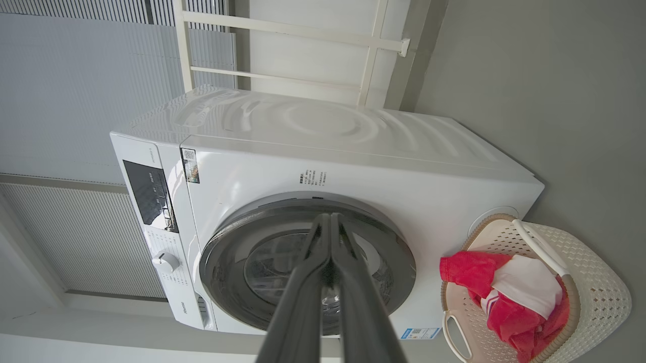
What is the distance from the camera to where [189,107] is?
1.933ft

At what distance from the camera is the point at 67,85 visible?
1.283 meters

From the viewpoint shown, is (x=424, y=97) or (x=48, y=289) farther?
(x=48, y=289)

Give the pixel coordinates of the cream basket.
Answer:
[595,282]

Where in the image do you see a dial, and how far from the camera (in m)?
[166,262], 0.571 m

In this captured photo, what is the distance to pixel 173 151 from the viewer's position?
0.432 metres

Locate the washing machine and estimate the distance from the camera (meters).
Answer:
(313, 145), 0.491 meters

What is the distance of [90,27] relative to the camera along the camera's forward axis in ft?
3.781

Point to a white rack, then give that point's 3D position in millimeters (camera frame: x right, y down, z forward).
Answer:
(282, 28), at (-166, -791, 1120)

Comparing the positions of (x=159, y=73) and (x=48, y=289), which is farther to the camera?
(x=48, y=289)

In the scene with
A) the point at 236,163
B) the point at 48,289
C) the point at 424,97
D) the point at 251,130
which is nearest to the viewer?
the point at 236,163

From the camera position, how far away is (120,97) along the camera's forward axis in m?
1.329

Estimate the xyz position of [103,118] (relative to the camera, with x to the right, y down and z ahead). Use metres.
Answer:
(-1.226, -0.472, 1.383)

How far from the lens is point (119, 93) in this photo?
1315 mm

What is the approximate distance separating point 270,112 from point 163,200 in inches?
13.20

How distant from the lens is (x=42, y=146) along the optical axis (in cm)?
145.2

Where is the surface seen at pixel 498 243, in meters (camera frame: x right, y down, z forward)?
(0.377, 0.088, 0.508)

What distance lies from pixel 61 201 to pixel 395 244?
2.242 m

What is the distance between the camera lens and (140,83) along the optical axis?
4.255 feet

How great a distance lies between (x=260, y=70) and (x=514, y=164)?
122.2cm

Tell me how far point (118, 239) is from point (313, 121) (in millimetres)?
1967
